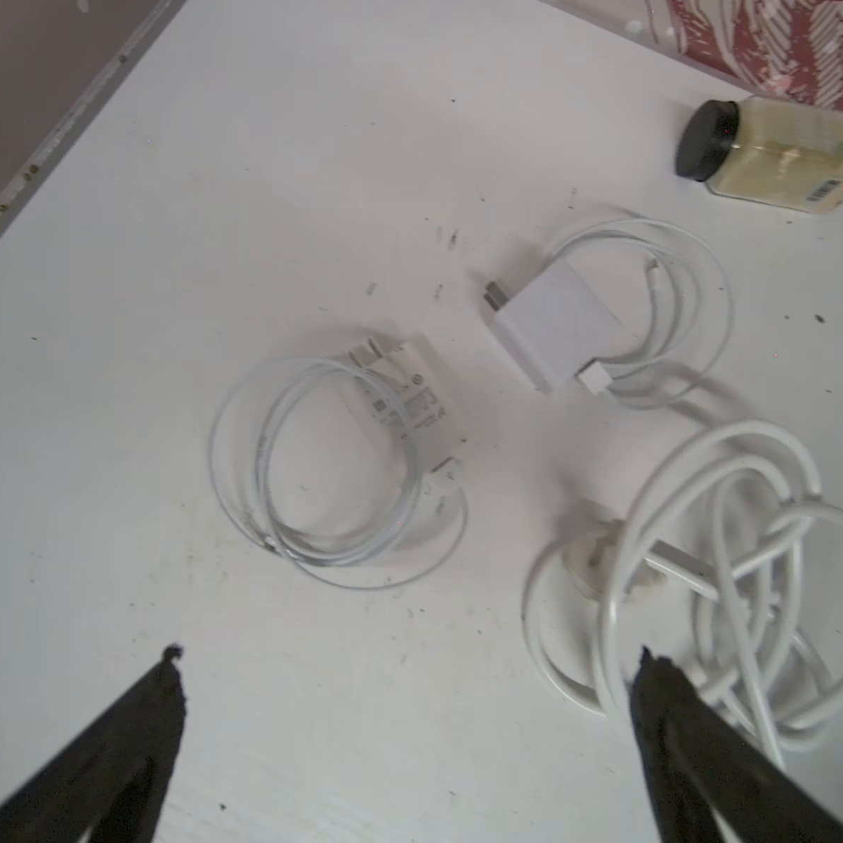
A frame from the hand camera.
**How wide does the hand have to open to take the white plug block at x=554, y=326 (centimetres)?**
Around 5.2cm

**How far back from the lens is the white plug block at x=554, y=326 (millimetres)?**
Around 252mm

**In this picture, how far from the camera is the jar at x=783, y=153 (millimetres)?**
Around 287mm

